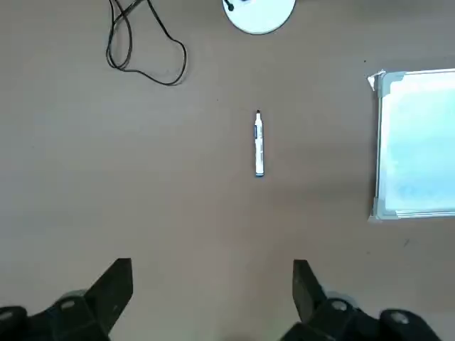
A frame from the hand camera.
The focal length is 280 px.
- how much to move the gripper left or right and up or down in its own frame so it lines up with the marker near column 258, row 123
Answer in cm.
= 6.1 to the right; 10.1 up
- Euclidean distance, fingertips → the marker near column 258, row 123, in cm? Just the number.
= 43.7
